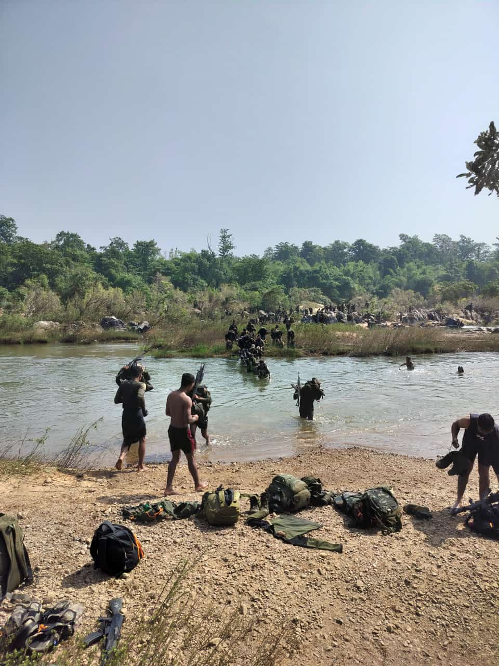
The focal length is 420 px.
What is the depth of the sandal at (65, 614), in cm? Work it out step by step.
Edge pixels: (42, 615), (82, 614)
Actual size ≈ 31.4 cm
Size in pixels = √((82 − 42)² + (615 − 614)²) = 40 px
Depth = focal length × actual size ÷ size in pixels = 420 × 31.4 ÷ 40 = 329.7 cm
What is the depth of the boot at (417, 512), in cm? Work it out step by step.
Edge pixels: (403, 508), (432, 516)
Actual size ≈ 37.9 cm
Size in pixels = √((432 − 403)² + (516 − 508)²) = 30 px
Depth = focal length × actual size ÷ size in pixels = 420 × 37.9 ÷ 30 = 530.6 cm
